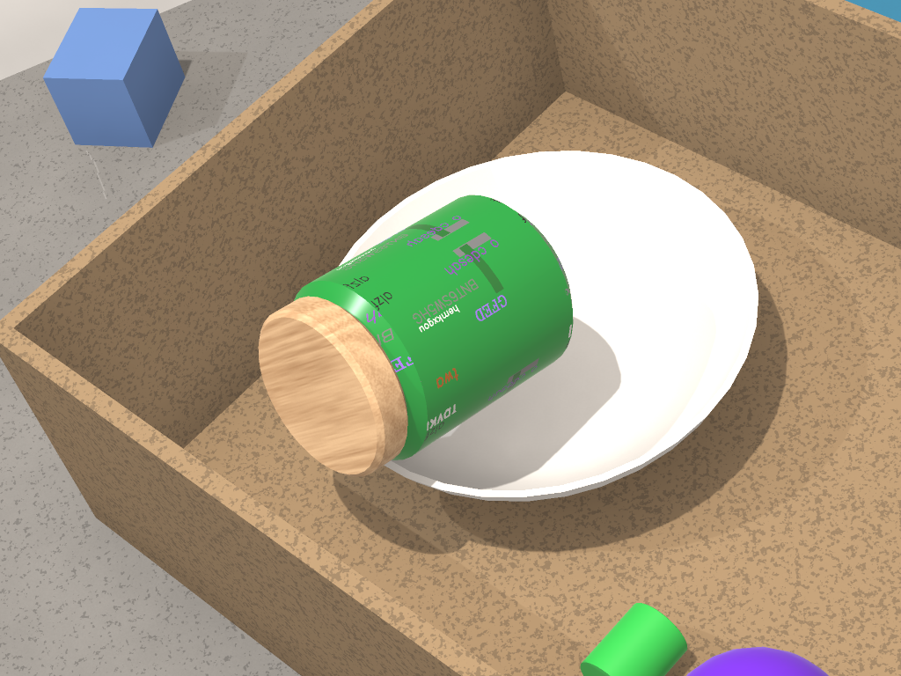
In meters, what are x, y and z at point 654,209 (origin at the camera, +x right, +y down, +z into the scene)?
(0.084, -0.053, 0.788)

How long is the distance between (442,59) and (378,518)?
19.9 centimetres

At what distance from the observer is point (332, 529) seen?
0.755 m

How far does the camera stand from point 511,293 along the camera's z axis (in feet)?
2.284

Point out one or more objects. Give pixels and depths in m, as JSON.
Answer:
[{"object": "cap", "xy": [637, 646], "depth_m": 0.667}]

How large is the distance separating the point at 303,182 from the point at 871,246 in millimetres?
236

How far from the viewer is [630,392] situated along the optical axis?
2.506ft

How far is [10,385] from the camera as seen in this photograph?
2.764 ft

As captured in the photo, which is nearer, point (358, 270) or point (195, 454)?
point (358, 270)

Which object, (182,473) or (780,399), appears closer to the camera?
(182,473)

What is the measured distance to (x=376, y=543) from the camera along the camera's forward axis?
0.746 metres

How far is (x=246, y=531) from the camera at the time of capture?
62.6 cm

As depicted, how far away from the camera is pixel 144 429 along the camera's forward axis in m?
0.651

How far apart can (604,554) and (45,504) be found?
0.238 meters

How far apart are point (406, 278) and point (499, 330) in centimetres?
4.0

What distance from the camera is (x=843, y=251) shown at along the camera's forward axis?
0.794 meters

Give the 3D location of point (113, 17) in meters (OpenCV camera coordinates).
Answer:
(-0.163, -0.155, 0.922)

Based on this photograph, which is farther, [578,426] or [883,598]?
[578,426]
